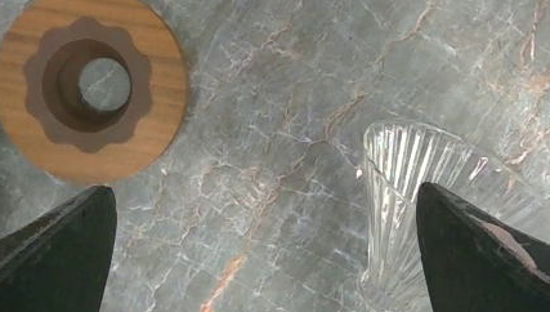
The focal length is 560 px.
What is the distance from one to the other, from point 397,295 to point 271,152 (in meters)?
0.106

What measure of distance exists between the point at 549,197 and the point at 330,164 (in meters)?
0.119

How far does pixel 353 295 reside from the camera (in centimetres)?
31.5

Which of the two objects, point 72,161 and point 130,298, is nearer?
point 72,161

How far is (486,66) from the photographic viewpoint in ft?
0.962

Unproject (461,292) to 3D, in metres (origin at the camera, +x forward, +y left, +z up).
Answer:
(0.114, -0.038, -0.027)

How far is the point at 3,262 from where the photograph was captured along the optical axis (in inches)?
3.66

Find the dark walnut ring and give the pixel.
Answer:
(90, 83)

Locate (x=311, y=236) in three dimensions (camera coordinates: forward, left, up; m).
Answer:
(0.311, -0.020, -0.044)

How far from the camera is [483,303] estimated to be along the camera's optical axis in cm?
10.3

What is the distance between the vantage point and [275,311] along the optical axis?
0.318 meters

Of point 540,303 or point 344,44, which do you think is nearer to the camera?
point 540,303

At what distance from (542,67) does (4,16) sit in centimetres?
29.2

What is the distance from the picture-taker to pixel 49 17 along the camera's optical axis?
0.273 metres

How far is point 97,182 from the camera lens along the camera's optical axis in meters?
0.284

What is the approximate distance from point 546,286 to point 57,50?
0.834 feet

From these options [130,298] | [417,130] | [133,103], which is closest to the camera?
[133,103]

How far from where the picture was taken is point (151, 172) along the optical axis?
31.0 centimetres
